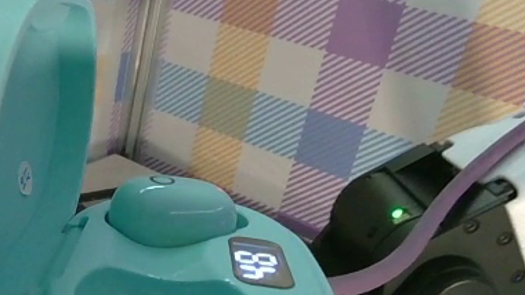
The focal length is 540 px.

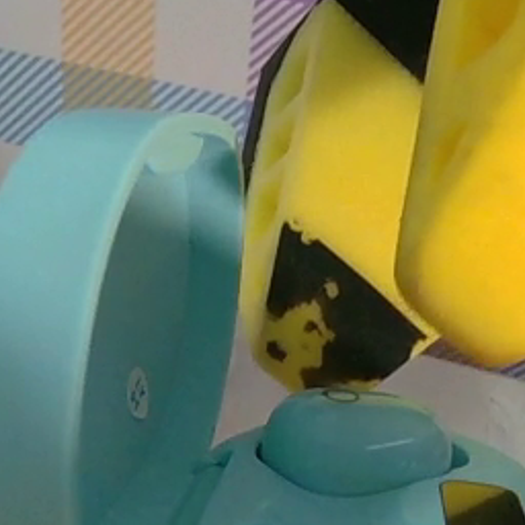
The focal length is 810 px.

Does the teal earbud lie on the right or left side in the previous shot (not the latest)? left
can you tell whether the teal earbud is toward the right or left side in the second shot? right
